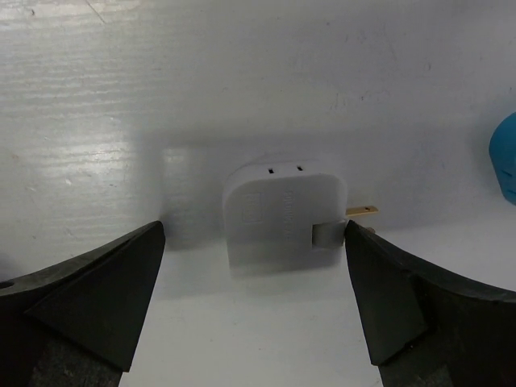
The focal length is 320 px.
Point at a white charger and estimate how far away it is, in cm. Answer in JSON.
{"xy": [275, 201], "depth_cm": 13.6}
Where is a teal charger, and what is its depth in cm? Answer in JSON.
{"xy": [502, 147], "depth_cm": 14.6}
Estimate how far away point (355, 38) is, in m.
0.125
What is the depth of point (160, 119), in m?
0.130
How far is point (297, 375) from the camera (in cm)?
21.4
